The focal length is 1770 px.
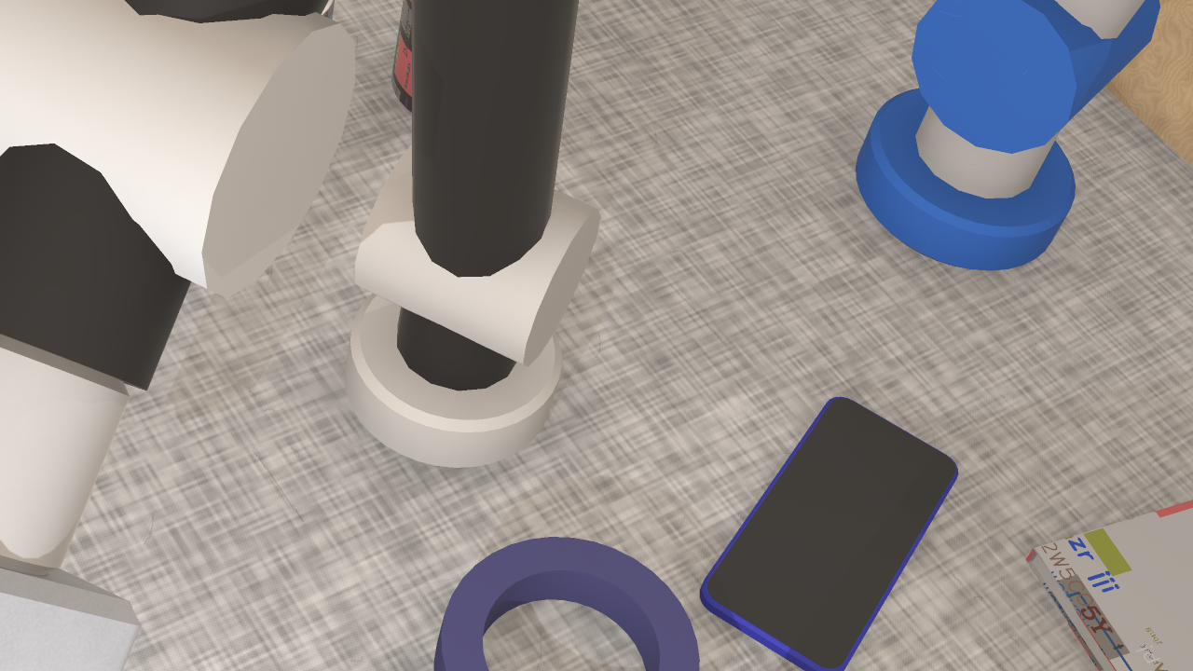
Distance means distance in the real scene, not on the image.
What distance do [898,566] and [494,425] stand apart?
0.200 meters

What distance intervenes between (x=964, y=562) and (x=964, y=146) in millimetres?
236

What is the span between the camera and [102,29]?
1.376ft

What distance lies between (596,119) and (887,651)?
356 millimetres

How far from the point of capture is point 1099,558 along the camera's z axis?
0.849 meters

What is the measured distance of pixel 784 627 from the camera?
2.592ft

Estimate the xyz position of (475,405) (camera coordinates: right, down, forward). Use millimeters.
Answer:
(-55, 32, 802)

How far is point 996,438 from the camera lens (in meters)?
0.902

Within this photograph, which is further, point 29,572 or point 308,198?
point 308,198

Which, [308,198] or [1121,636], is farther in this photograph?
[1121,636]

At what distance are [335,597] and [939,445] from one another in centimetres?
31.9

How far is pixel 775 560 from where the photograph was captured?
813mm

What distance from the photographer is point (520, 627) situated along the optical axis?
77.2 cm

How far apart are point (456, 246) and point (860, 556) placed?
0.251 m

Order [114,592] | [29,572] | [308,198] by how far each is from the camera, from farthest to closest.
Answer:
1. [114,592]
2. [308,198]
3. [29,572]

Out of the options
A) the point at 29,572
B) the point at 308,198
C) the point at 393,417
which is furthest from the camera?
the point at 393,417

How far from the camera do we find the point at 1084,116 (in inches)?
43.01

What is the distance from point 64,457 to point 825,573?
1.506 feet

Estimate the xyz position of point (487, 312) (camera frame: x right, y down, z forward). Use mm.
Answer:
(-46, -10, 746)

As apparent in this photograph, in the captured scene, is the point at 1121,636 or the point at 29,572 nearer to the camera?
the point at 29,572

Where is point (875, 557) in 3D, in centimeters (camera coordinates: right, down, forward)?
(13.1, 10.4, 82.6)

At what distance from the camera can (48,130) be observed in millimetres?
422

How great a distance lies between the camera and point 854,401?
0.888 m
